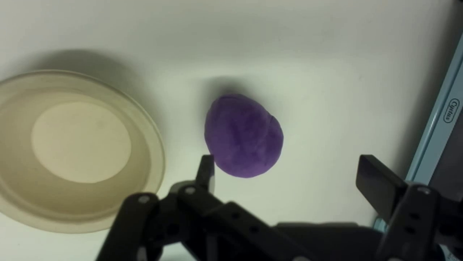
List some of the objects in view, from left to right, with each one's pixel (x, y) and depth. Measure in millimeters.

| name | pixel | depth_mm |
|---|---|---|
| beige bowl | [73, 146] | 255 |
| purple ball | [244, 140] | 209 |
| light blue box | [446, 110] | 274 |

